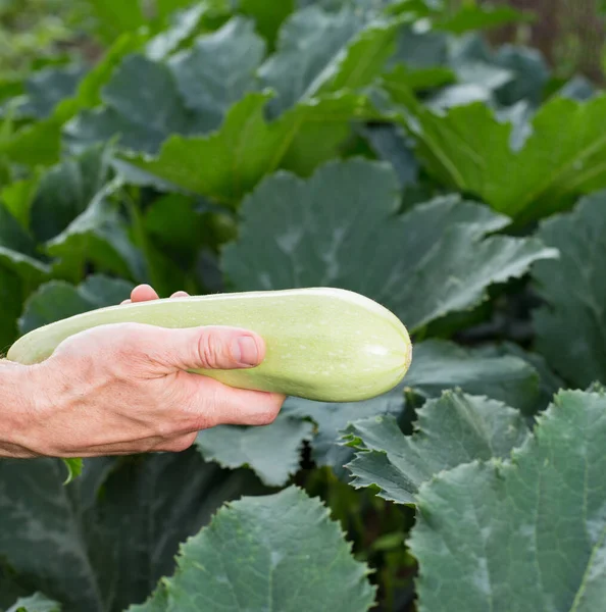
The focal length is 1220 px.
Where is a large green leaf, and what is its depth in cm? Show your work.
Location: (372, 242)
Edges: (244, 226), (553, 254)
Apparent span = sqrt((553 - 244)^2 + (254 - 226)^2) = 310 px
Real span ≈ 22.8 cm
Depth = focal length * real span / apparent span = 1220 * 22.8 / 310 = 89.7 cm
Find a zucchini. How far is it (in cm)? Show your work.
Location: (289, 330)
Edges: (22, 337), (411, 349)
Apparent span = sqrt((411 - 22)^2 + (349 - 337)^2) = 389 px
Real span ≈ 20.1 cm
Depth = focal length * real span / apparent span = 1220 * 20.1 / 389 = 63.0 cm
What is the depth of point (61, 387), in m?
0.62
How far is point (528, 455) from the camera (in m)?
0.59
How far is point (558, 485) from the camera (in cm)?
57.8
